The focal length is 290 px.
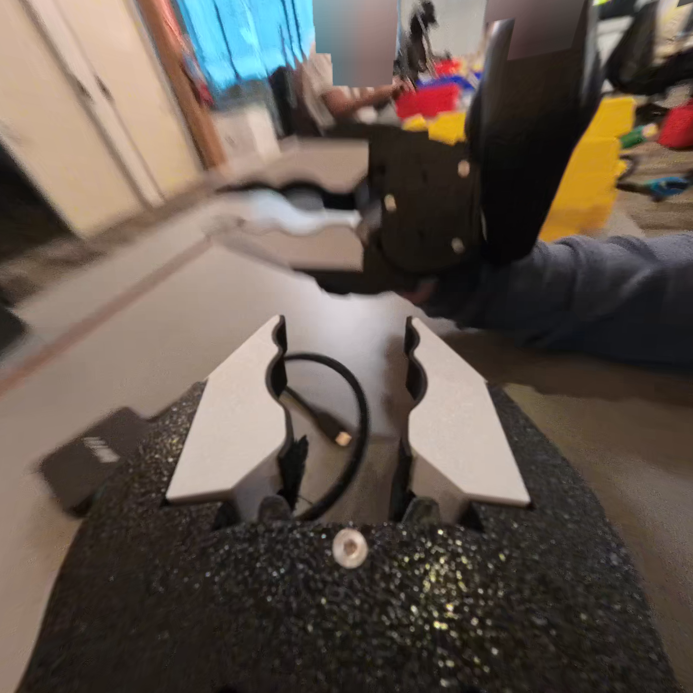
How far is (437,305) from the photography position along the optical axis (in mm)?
206

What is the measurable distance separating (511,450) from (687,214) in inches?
104.63

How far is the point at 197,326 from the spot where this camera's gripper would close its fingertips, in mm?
228

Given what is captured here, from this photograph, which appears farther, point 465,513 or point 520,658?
point 465,513

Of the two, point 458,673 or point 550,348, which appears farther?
point 550,348

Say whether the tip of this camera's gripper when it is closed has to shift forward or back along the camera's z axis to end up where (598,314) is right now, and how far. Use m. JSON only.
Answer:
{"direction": "forward", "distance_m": 0.027}

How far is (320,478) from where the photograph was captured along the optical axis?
17.5 cm

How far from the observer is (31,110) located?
2.732 m

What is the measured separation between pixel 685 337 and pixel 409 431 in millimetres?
207

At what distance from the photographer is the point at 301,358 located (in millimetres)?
254

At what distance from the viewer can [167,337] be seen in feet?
1.006

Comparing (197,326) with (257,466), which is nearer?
(257,466)

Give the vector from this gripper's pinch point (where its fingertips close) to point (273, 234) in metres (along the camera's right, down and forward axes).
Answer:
(-0.041, -0.048, 0.011)

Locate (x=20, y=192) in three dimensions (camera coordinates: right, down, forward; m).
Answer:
(-3.094, -1.461, 2.759)

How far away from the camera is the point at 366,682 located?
3.7 centimetres

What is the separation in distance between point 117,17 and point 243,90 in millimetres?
1404

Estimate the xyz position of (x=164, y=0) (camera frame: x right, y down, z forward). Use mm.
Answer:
(-1515, -2869, 2414)

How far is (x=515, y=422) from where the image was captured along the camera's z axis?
78mm

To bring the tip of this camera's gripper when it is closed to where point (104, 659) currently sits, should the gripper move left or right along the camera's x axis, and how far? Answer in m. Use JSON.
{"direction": "left", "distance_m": 0.032}

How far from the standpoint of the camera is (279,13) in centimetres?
386.5

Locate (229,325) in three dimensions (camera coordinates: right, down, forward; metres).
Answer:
(-0.124, -0.022, 0.307)

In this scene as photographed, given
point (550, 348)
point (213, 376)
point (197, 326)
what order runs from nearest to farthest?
point (213, 376)
point (550, 348)
point (197, 326)

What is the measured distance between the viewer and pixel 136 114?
11.718ft

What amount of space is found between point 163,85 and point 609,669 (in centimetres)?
572.7

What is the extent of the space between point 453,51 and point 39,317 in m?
5.606

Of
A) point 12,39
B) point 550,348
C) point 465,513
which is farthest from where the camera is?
point 12,39

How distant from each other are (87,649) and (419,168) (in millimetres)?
194
